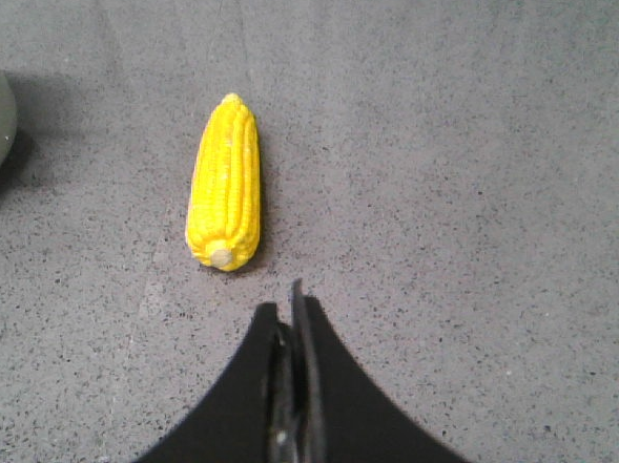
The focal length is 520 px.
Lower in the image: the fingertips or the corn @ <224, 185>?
The fingertips

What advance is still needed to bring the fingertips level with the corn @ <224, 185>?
228 mm

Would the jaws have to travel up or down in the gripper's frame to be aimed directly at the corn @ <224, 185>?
Down

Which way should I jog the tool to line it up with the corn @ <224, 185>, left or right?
Left

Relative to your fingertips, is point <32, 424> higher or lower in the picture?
Lower

